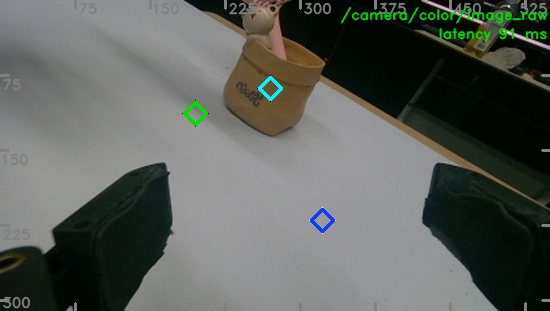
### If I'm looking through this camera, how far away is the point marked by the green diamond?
10.6 inches

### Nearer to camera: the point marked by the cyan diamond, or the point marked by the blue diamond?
the point marked by the blue diamond

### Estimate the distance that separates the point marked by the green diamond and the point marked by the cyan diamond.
3.0 inches

